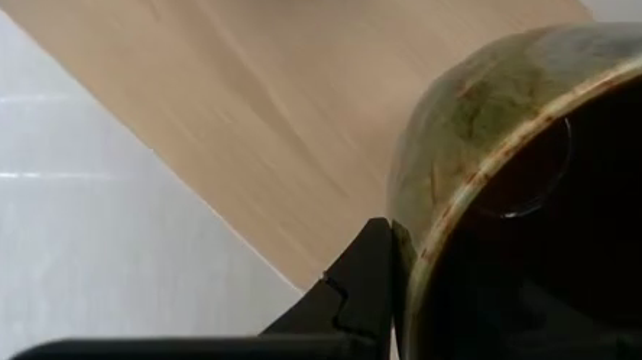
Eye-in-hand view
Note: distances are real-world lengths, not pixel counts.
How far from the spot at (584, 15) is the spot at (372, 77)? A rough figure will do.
roughly 11 cm
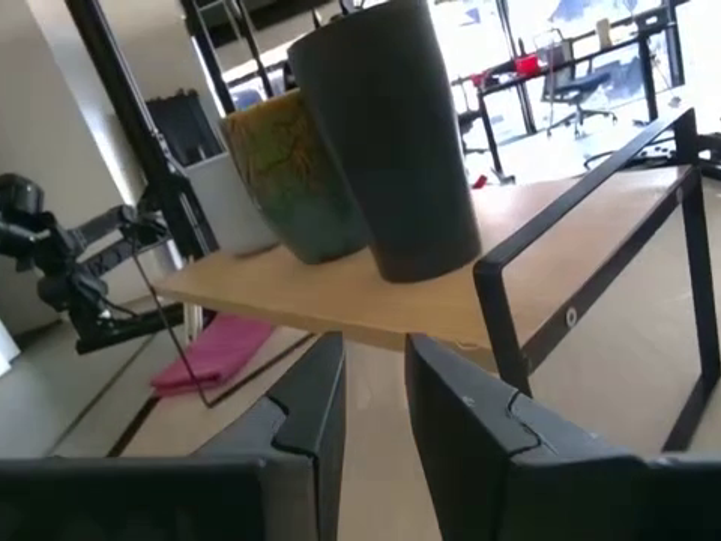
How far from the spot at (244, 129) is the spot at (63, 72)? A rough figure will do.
roughly 474 cm
